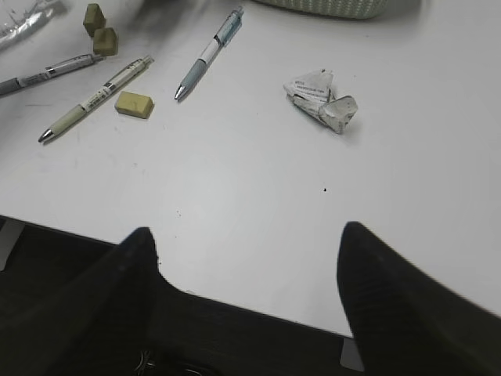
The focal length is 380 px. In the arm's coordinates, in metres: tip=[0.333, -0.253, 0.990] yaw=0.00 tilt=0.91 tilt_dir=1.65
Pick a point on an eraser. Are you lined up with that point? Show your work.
Eraser: pixel (135, 105)
Spot straight below the gripper: (271, 326)
Error right in the picture ≈ -0.129 m
Error up in the picture ≈ 0.209 m
Picture right, in the arm's axes = (cos(yaw), sin(yaw)) = (cos(0.00), sin(0.00)) = (1.000, 0.000)
Picture up, in the arm's axes = (-sin(yaw), cos(yaw)) = (0.000, 1.000)
Move = error right * picture right + error up * picture up = -0.129 * (1.000, 0.000) + 0.209 * (0.000, 1.000) = (-0.129, 0.209) m
Goal = tip + move = (0.333, -0.253) + (-0.129, 0.209) = (0.204, -0.044) m
Length of the move = sqrt((-0.129)^2 + 0.209^2) = 0.246 m
Lined up (within 0.02 m)? 0.246 >= 0.02, so no
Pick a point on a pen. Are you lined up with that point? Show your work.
Pen: pixel (135, 68)
Spot straight below the gripper: (271, 326)
Error right in the picture ≈ -0.137 m
Error up in the picture ≈ 0.261 m
Picture right, in the arm's axes = (cos(yaw), sin(yaw)) = (cos(0.00), sin(0.00)) = (1.000, 0.000)
Picture up, in the arm's axes = (-sin(yaw), cos(yaw)) = (0.000, 1.000)
Move = error right * picture right + error up * picture up = -0.137 * (1.000, 0.000) + 0.261 * (0.000, 1.000) = (-0.137, 0.261) m
Goal = tip + move = (0.333, -0.253) + (-0.137, 0.261) = (0.196, 0.008) m
Length of the move = sqrt((-0.137)^2 + 0.261^2) = 0.295 m
Lined up (within 0.02 m)? 0.295 >= 0.02, so no
